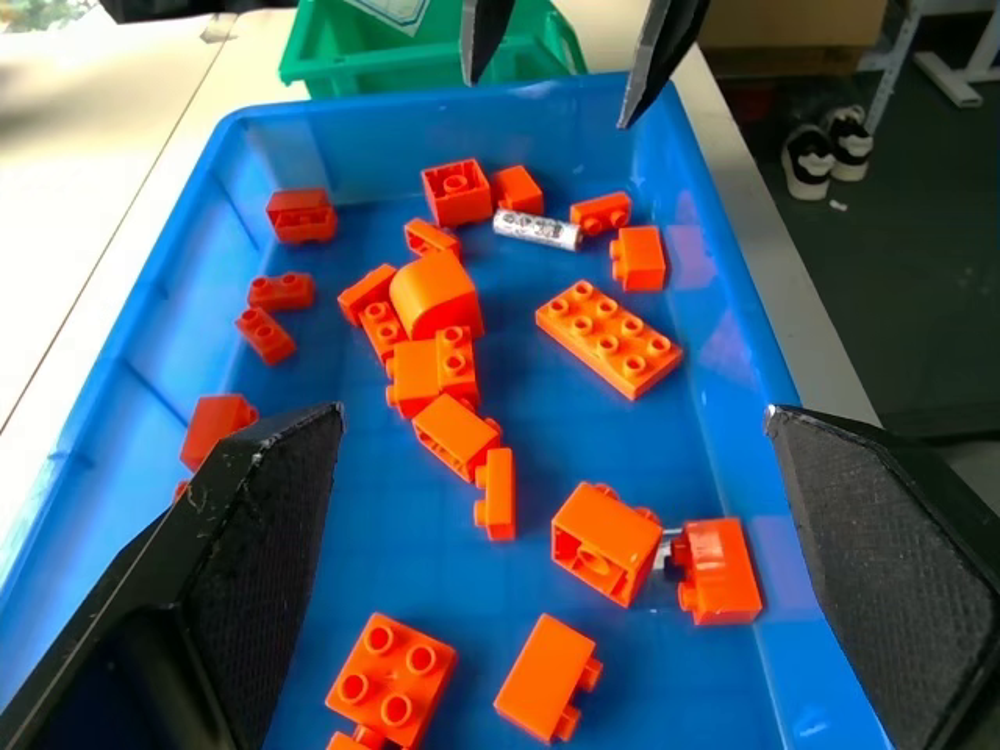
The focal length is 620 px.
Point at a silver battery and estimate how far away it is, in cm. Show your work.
Pixel: (528, 227)
Edges: (494, 219), (580, 239)
Size in the image = sqrt((580 - 494)**2 + (239 - 219)**2) = 88 px
Real size ~ 4.5 cm
Distance = focal length * real size / size in the image = 620 * 4.5 / 88 = 31.7 cm
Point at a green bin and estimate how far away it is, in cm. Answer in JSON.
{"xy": [372, 61], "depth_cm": 31.5}
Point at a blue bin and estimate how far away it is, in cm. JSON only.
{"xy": [685, 453], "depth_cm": 23.4}
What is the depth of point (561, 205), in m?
0.335
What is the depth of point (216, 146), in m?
0.301
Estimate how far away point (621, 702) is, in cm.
18.4
